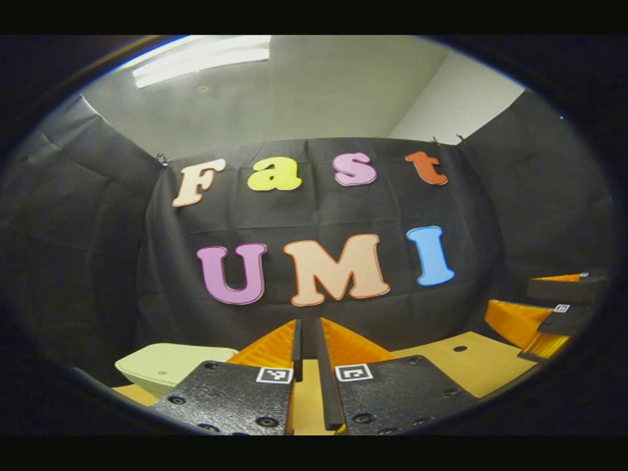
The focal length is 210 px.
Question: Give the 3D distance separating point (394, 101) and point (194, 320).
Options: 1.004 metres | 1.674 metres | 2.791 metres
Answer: 2.791 metres

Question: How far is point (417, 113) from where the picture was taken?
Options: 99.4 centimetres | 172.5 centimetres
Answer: 172.5 centimetres

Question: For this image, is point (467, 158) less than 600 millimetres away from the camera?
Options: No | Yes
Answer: No

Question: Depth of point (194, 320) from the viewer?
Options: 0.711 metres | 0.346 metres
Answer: 0.711 metres

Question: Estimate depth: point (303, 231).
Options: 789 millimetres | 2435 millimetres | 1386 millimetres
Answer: 789 millimetres

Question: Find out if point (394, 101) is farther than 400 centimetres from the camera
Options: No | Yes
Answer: No

